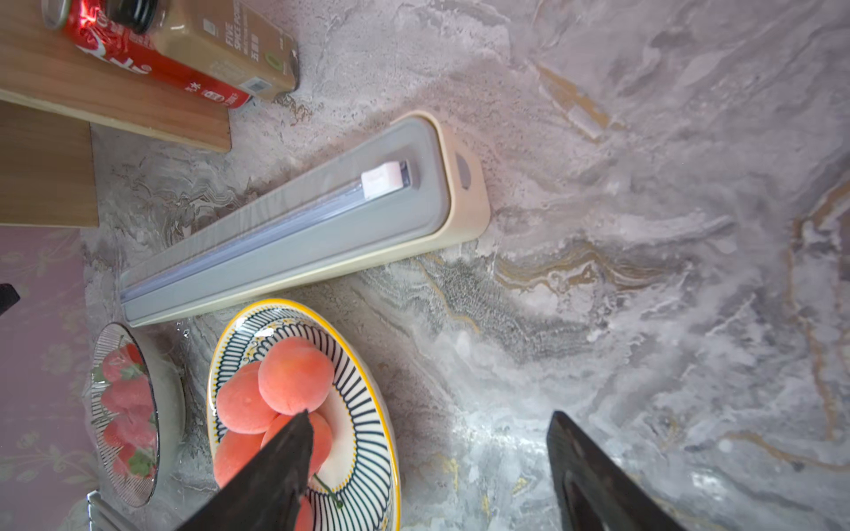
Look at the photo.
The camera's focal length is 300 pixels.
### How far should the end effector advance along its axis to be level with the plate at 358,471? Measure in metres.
0.070 m

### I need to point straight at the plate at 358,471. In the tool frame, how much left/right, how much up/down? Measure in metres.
left 0.051 m; down 0.142 m

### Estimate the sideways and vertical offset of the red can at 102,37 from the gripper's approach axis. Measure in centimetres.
left 20.9 cm; up 12.2 cm

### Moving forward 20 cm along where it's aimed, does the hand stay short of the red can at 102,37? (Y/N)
N

